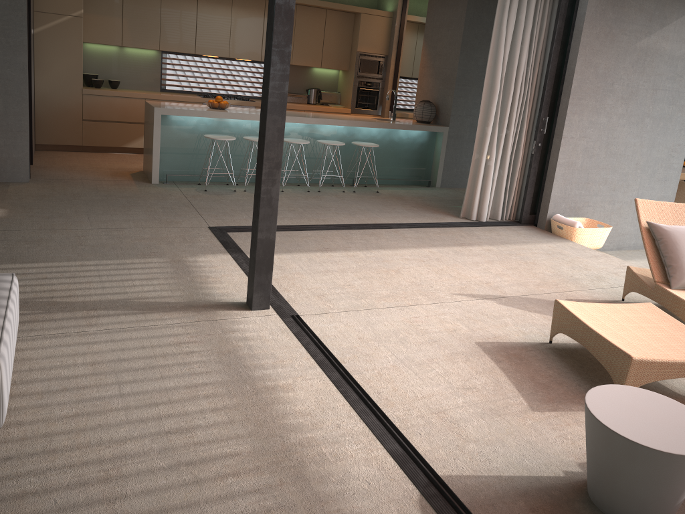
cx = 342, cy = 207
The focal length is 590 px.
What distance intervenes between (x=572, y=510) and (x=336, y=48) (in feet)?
28.3

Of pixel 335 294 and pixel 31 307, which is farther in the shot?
pixel 335 294

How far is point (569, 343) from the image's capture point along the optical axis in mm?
3868

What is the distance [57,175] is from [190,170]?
151cm

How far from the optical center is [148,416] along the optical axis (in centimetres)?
258

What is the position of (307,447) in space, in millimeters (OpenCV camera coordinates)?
(-148, 1010, 2490)

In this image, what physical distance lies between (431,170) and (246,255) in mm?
4640

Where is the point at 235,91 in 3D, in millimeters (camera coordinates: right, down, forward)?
(-1808, -1953, 9955)

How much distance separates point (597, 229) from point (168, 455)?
5.62 metres

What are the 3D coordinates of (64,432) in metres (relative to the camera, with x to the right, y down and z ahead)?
(-1.14, 0.92, 2.42)

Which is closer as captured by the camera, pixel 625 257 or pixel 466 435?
pixel 466 435

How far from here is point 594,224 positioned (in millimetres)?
7041

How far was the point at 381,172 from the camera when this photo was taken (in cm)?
848

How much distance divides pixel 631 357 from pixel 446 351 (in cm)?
101

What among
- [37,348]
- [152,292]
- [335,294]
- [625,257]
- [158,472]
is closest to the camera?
[158,472]

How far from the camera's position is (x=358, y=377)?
314 cm

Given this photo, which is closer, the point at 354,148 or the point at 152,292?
the point at 152,292

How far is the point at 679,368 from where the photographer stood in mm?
3131

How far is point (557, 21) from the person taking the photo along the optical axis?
649 centimetres

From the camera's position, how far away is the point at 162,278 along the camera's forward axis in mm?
4159

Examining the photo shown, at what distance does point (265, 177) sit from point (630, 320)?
94.4 inches

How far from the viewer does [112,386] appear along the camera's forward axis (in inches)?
109

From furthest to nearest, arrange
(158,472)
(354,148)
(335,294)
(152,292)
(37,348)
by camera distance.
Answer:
(354,148), (335,294), (152,292), (37,348), (158,472)
